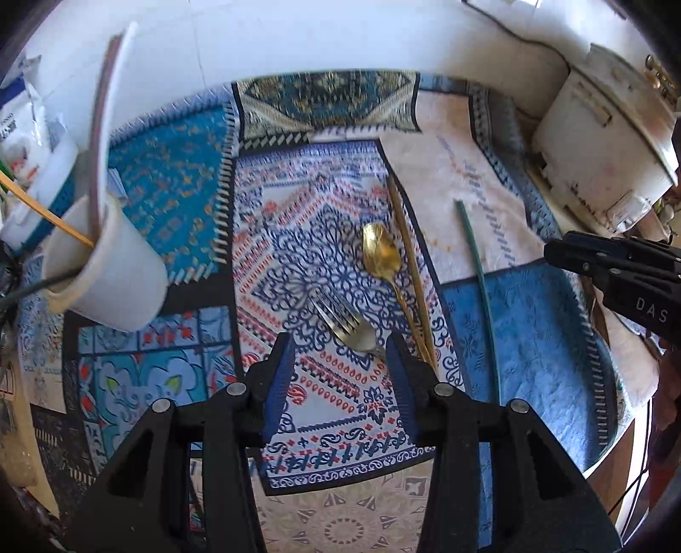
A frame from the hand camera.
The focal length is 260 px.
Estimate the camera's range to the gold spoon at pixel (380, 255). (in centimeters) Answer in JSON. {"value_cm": 21.3}
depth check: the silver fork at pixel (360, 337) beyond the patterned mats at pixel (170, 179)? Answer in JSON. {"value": false}
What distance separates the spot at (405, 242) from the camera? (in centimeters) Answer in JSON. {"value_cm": 23.0}
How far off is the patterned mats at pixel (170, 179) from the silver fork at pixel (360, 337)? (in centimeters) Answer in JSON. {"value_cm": 27.1}
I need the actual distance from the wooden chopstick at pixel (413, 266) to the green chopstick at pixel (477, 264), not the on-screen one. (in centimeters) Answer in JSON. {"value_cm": 6.8}
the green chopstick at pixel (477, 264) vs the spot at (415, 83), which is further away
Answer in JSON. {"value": "spot at (415, 83)"}
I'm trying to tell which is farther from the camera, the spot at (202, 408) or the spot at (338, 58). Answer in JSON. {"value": "spot at (338, 58)"}
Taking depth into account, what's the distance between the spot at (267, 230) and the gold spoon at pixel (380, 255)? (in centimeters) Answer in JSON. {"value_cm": 10.0}
